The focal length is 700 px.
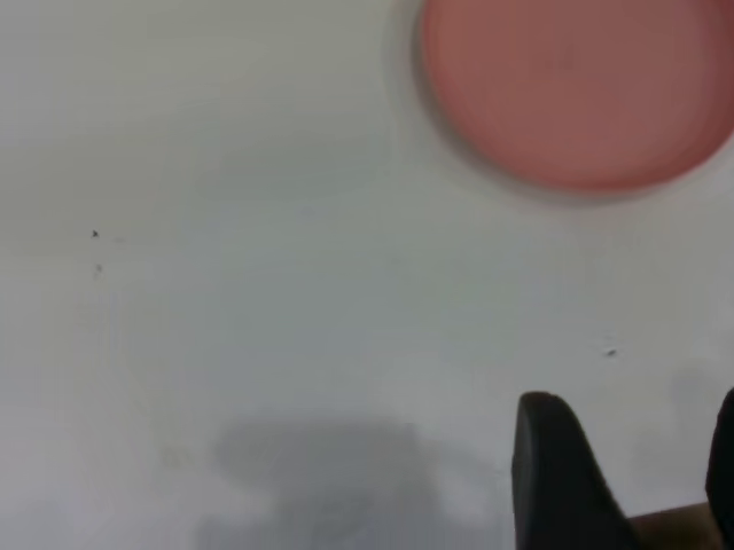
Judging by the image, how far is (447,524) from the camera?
1.225ft

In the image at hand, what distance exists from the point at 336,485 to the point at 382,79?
238 mm

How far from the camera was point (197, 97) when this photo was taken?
0.417 m

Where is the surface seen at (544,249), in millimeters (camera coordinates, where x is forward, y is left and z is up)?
(408, -98, 20)

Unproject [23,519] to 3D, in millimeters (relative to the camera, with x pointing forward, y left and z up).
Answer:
(363, 180, -121)

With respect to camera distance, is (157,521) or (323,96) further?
(323,96)

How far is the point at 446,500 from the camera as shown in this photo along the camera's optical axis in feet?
1.233

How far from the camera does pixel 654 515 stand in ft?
1.247

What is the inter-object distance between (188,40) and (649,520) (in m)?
0.378

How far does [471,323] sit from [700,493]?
0.152m

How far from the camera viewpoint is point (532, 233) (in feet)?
1.344

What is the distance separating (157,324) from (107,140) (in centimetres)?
11.3

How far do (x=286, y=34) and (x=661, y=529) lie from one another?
13.91 inches

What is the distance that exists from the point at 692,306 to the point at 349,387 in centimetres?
20.1

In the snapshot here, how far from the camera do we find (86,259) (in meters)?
0.392

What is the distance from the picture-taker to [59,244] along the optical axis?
15.48 inches

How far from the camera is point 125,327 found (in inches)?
15.16

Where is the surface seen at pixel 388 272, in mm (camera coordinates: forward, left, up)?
(400, -8, 6)

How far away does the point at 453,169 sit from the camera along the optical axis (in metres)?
0.416
